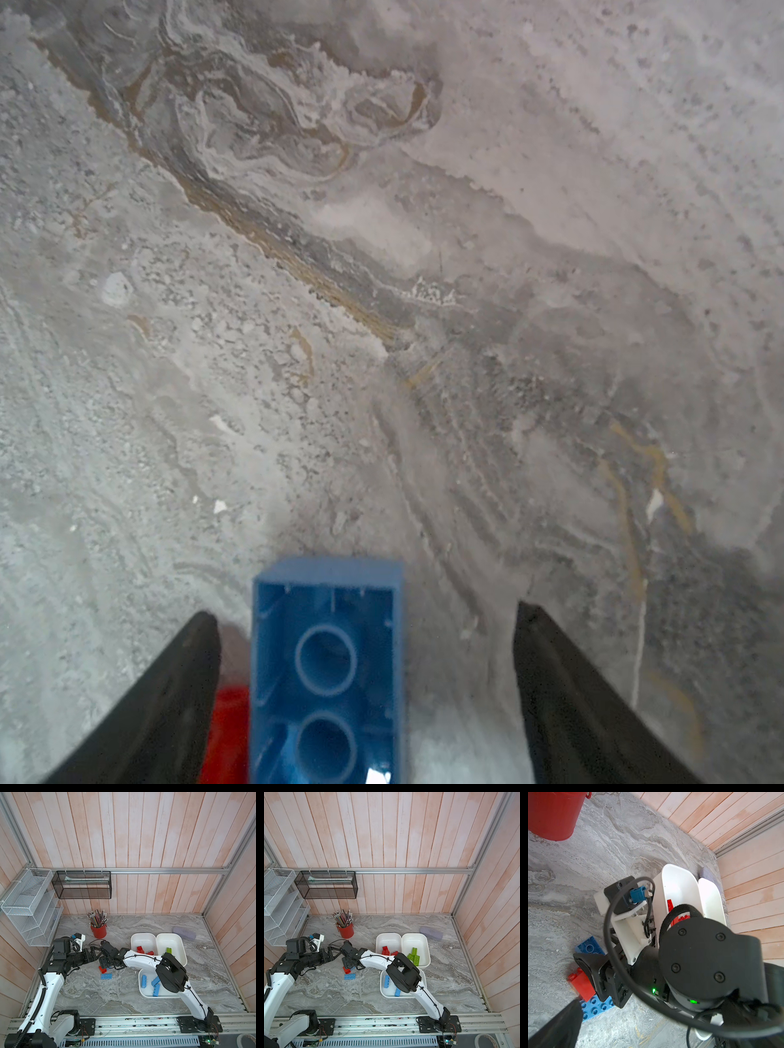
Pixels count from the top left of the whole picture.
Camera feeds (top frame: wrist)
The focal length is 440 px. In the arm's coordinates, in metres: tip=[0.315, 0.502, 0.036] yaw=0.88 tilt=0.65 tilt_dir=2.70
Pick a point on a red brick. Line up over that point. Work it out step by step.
Red brick: at (228, 733)
Where the gripper would land: (356, 632)
Gap right in the picture ≈ -0.031 m
Gap up in the picture ≈ -0.025 m
Picture right, in the arm's axes = (cos(yaw), sin(yaw)) = (cos(0.88), sin(0.88)) = (0.637, 0.771)
Picture up, in the arm's axes = (-sin(yaw), cos(yaw)) = (-0.771, 0.637)
Move = gap right · picture right + gap up · picture up = -0.031 · (0.637, 0.771) + (-0.025) · (-0.771, 0.637) = (0.000, -0.040) m
New position = tip + move = (0.315, 0.502) + (0.000, -0.040) = (0.315, 0.462) m
Length of the move = √(0.000² + (-0.040)²) = 0.040 m
Already lined up (within 0.02 m)? 0.040 ≥ 0.02, so no
